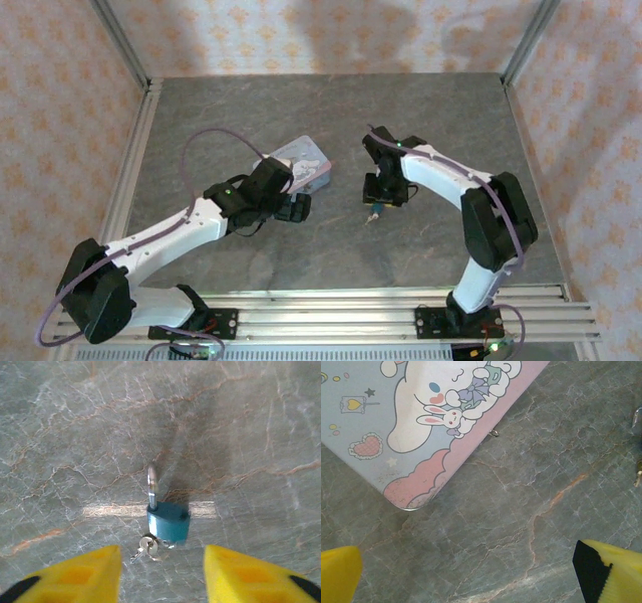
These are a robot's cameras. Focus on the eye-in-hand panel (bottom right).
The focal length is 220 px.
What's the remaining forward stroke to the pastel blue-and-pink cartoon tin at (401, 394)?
7.5 centimetres.
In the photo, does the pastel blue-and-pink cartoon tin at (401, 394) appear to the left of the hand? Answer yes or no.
Yes.
